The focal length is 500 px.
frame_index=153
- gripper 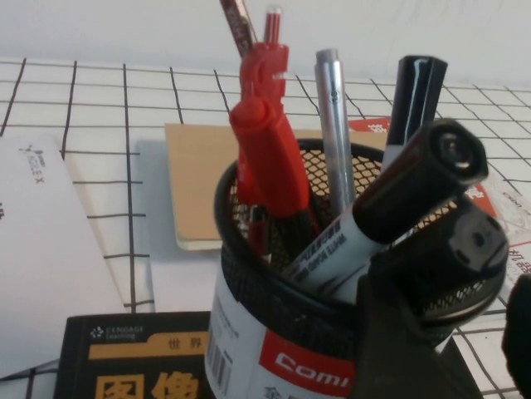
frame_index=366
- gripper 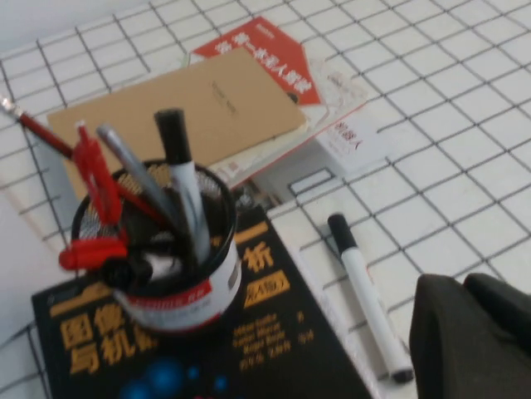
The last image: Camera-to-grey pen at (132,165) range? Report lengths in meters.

0.263

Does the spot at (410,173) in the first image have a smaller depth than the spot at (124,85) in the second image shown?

Yep

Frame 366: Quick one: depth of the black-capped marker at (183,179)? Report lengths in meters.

0.280

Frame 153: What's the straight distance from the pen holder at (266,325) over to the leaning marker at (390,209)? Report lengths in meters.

0.053

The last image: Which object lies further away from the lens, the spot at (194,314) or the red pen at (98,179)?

spot at (194,314)

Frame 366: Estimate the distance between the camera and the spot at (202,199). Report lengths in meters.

0.301

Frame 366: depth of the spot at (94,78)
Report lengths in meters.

0.556

